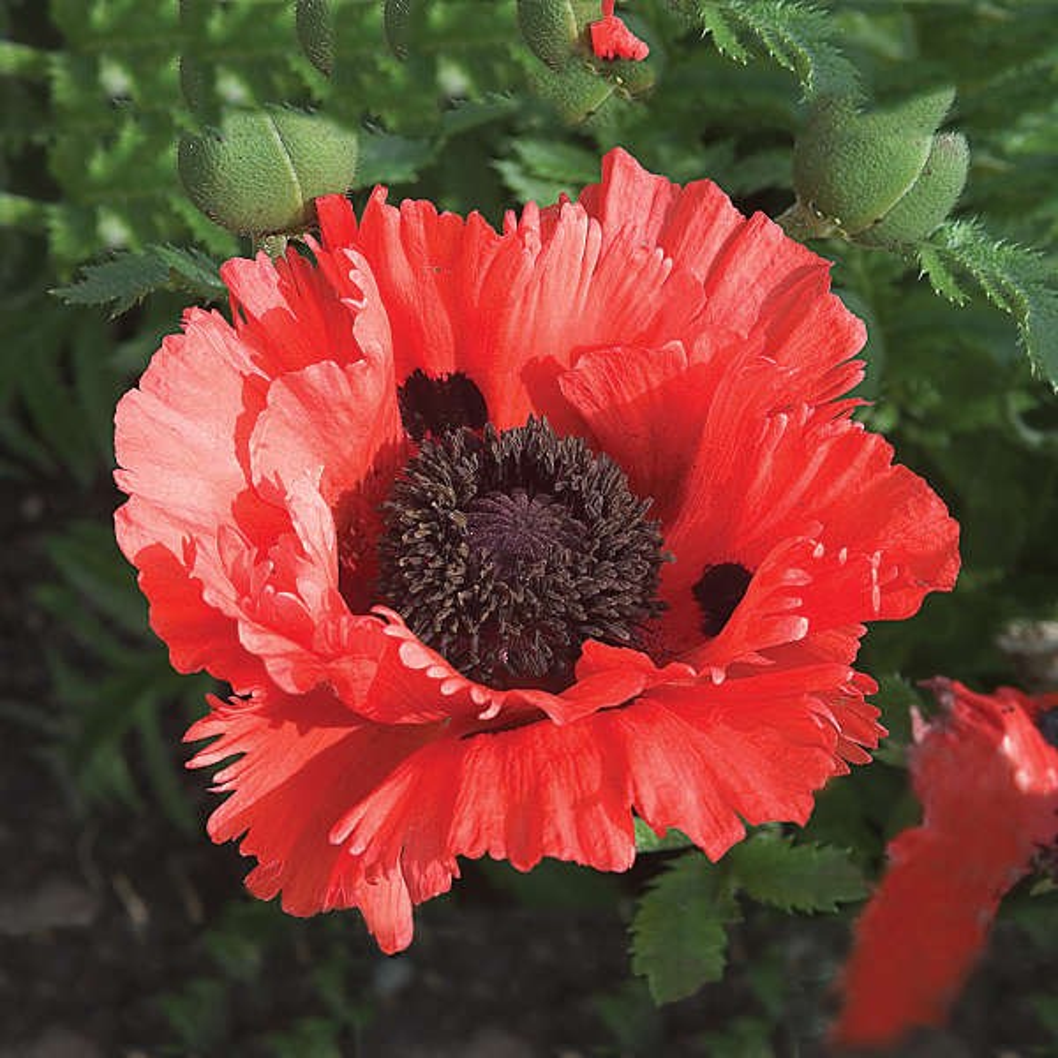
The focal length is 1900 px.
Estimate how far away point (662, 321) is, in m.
0.28
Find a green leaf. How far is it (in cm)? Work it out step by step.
Position in the image: (143, 277)
Edges: (52, 291), (216, 268)
Size in the image = √((216 − 52)² + (291 − 268)²) = 166 px
Real size ≈ 2.5 cm
Depth = focal length × real size ÷ size in the image = 1900 × 2.5 ÷ 166 = 28.6 cm
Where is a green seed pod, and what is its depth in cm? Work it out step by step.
Position in the image: (267, 170)
Edges: (182, 182), (355, 156)
Size in the image = √((355 − 182)² + (182 − 156)²) = 175 px
Real size ≈ 2.6 cm
Depth = focal length × real size ÷ size in the image = 1900 × 2.6 ÷ 175 = 28.2 cm
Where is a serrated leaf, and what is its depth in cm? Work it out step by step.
Position in the image: (683, 928)
Edges: (660, 1002), (704, 856)
Size in the image = √((704 − 660)² + (1002 − 856)²) = 152 px
Real size ≈ 2.6 cm
Depth = focal length × real size ÷ size in the image = 1900 × 2.6 ÷ 152 = 32.5 cm
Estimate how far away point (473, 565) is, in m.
0.29
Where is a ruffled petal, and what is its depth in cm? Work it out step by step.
Position in the image: (813, 506)
Edges: (690, 475), (958, 559)
Size in the image = √((958 − 690)² + (559 − 475)²) = 281 px
Real size ≈ 4.0 cm
Depth = focal length × real size ÷ size in the image = 1900 × 4.0 ÷ 281 = 27.0 cm
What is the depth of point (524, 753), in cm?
25.1
